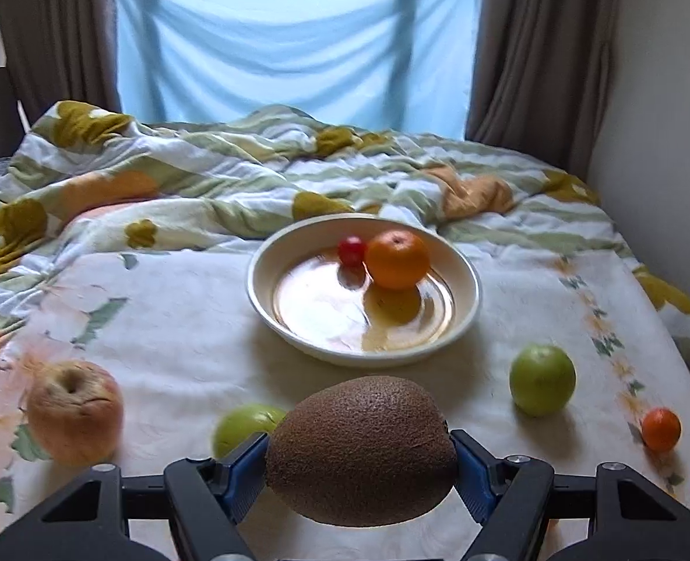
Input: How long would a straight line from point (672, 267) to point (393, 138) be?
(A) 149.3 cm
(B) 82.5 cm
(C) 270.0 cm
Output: B
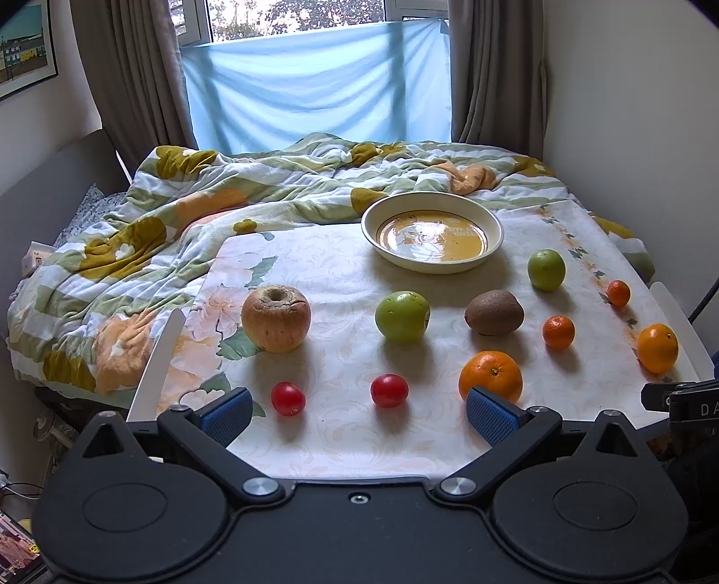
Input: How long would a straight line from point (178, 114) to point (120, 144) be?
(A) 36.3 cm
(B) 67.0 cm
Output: A
